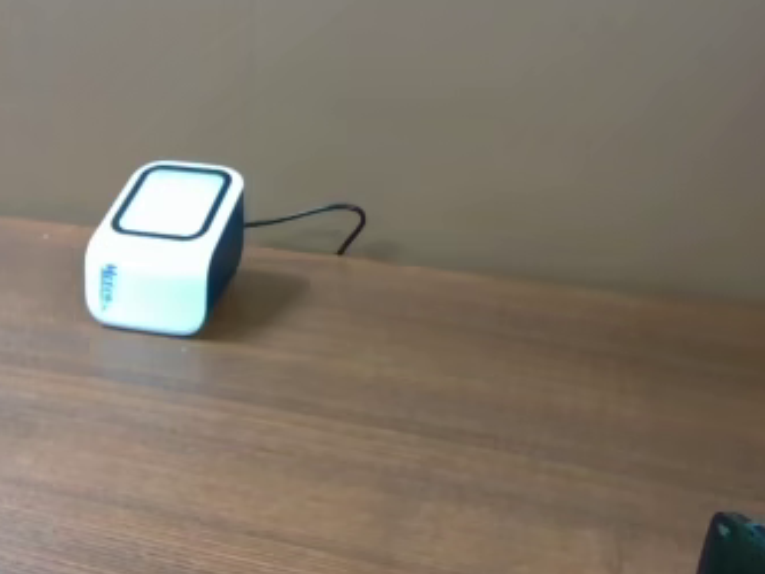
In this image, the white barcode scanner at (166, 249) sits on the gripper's left.
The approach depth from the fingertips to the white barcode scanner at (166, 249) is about 39.5 cm.
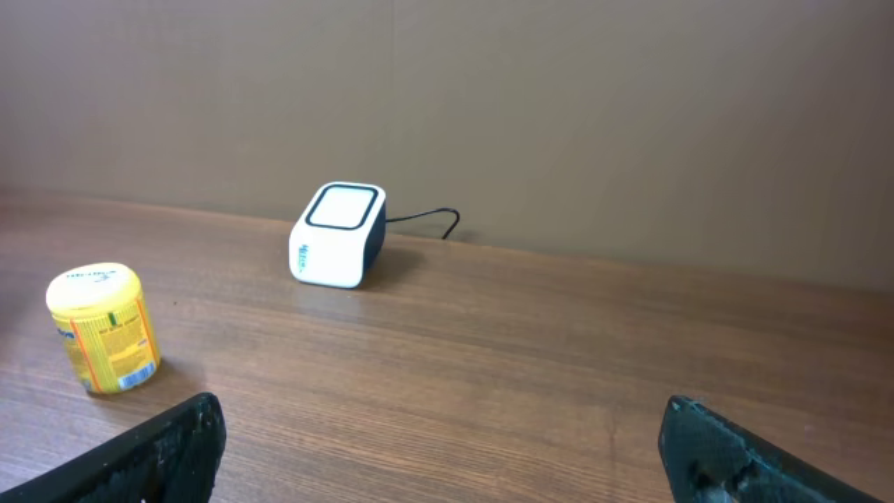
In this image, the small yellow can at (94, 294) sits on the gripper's left.
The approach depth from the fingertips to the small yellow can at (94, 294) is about 21.1 cm.
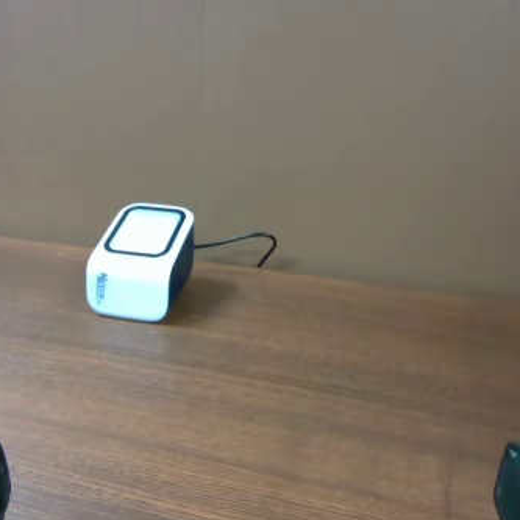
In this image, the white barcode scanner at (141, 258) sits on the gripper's left.
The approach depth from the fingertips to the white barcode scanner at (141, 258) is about 40.3 cm.
